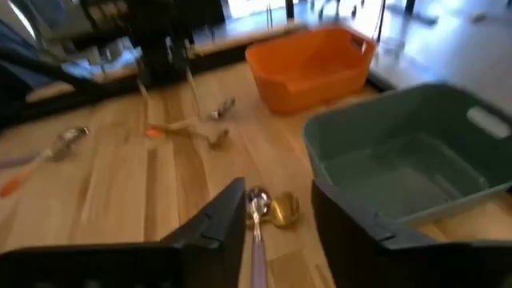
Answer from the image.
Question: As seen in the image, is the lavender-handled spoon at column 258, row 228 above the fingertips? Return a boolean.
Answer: False

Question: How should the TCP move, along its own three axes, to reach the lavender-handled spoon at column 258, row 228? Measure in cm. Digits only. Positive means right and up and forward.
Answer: -1.5, -14.2, 15.2

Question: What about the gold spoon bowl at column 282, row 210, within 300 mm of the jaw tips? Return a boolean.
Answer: True

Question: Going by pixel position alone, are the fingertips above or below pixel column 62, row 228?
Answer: Above

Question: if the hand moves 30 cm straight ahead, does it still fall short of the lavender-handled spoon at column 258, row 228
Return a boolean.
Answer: False

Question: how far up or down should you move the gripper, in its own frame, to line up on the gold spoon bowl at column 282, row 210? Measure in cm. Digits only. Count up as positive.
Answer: -12.0

